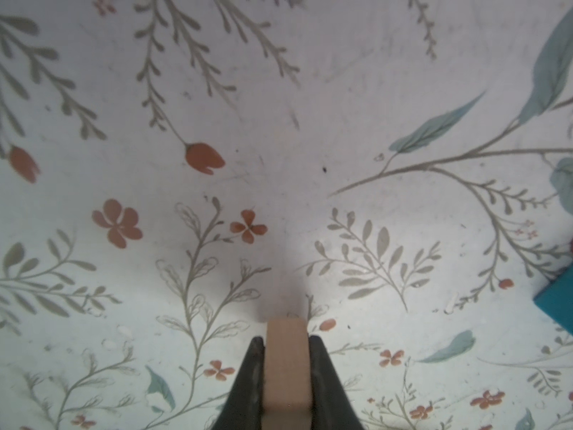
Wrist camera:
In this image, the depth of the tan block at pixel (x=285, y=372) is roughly seven centimetres.
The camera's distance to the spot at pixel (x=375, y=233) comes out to nine centimetres.
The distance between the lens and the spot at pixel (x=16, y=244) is nine centimetres.
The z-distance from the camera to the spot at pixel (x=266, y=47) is seven centimetres.
